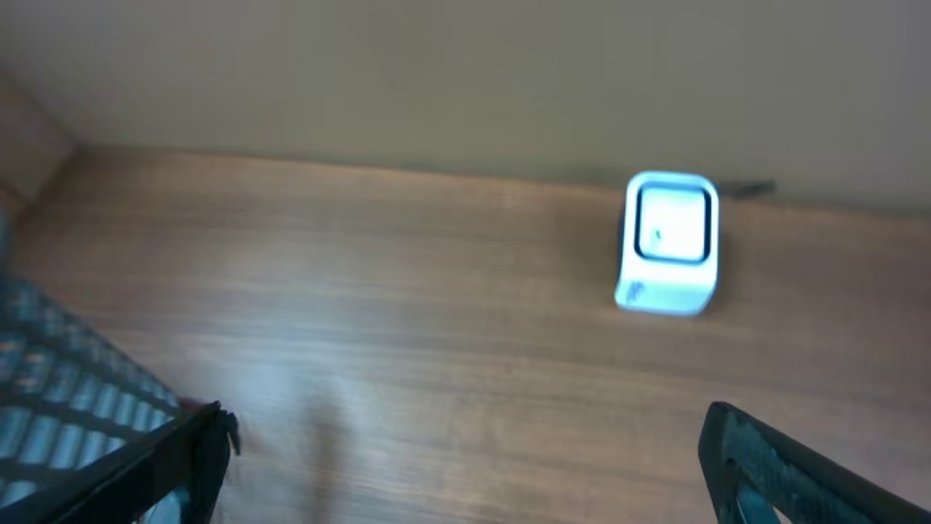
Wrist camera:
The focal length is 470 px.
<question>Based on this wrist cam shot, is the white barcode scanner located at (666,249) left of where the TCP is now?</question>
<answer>no</answer>
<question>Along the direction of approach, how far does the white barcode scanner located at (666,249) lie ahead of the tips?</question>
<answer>13.7 in</answer>
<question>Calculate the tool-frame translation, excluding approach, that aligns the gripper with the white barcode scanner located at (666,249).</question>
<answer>right 7.7 in; down 4.6 in</answer>
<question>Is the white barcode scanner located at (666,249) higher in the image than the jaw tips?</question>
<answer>yes</answer>
